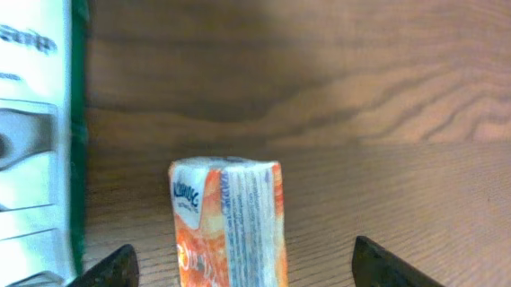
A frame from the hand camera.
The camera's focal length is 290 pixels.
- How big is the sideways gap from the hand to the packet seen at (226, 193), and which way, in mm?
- 3 millimetres left
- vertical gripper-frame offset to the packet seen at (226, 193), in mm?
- 28 millimetres up
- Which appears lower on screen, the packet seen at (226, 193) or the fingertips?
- the fingertips
